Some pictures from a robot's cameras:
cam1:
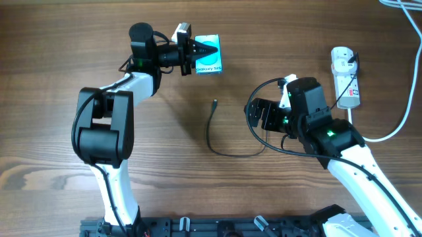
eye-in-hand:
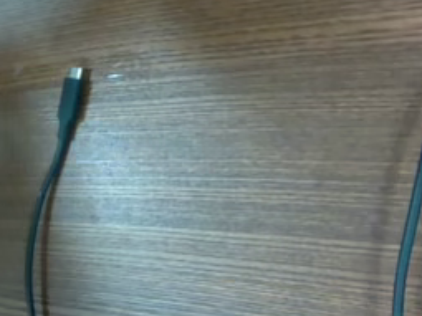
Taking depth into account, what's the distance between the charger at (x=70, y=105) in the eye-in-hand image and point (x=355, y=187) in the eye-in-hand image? ~14.9cm.
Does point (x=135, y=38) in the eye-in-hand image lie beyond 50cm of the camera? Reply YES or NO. NO.
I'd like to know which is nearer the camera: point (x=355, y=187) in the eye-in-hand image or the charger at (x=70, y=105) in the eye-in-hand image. Point (x=355, y=187) in the eye-in-hand image.
